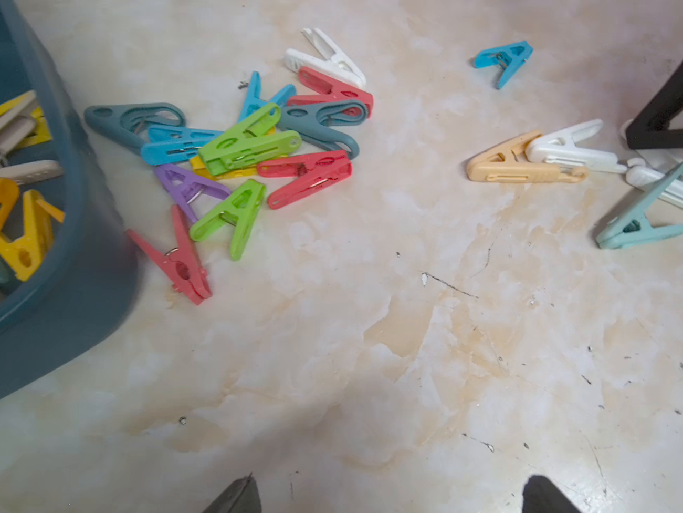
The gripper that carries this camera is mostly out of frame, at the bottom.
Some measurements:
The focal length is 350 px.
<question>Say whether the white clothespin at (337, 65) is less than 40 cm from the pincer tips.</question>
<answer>Yes</answer>
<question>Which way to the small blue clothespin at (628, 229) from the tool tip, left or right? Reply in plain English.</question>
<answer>Aligning the TCP with the small blue clothespin at (628, 229) requires a shift to the right.</answer>
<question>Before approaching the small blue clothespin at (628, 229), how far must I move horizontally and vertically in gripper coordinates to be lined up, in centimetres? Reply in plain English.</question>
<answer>Aligning the claw with the small blue clothespin at (628, 229) in gripper coordinates takes 15.7 cm right and 2.6 cm up.</answer>
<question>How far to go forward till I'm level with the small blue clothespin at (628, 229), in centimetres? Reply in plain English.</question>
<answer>To be level with the small blue clothespin at (628, 229), the gripper must still advance 16.0 cm.</answer>
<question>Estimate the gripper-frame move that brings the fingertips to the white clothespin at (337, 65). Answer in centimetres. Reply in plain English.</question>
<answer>The TCP reaches the white clothespin at (337, 65) after a tool-frame translation of 3.1 cm left, 11.5 cm up and 22.1 cm forward.</answer>
